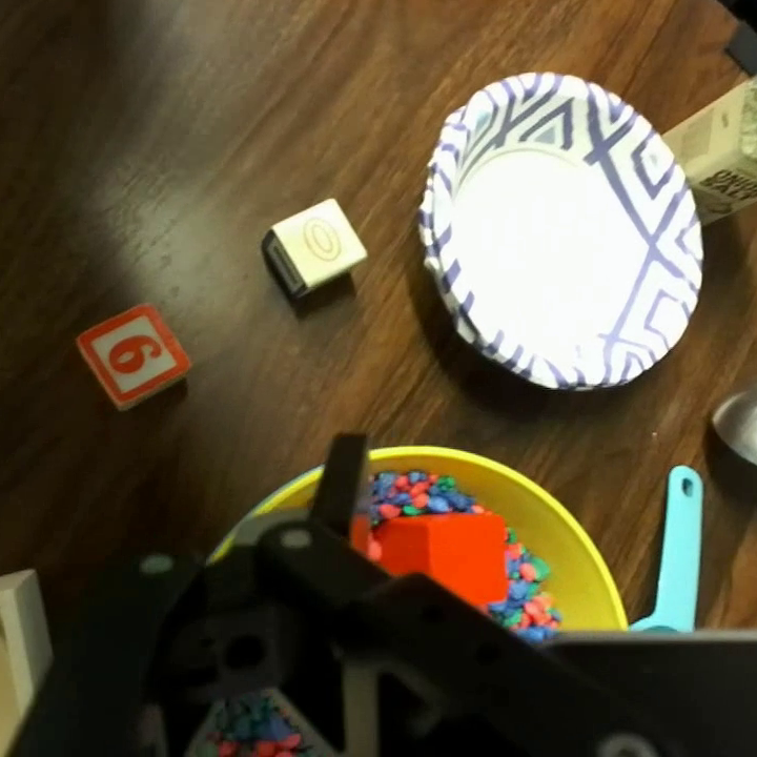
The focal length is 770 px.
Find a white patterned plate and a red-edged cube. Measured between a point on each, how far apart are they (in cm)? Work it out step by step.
White patterned plate: at (557, 208), depth ~ 39.3 cm
Red-edged cube: at (133, 353), depth ~ 28.7 cm
Offset in the image plane ~ 19.2 cm
Depth offset = 39.3 - 28.7 = 10.6 cm
Total distance = sqrt(offset in the image plane**2 + depth offset**2) = sqrt(19.2**2 + 10.6**2) = 21.9 cm
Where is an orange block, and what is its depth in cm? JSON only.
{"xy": [446, 548], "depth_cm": 25.7}
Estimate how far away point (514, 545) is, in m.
0.315
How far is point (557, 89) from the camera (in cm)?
36.2
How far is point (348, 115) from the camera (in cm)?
36.5
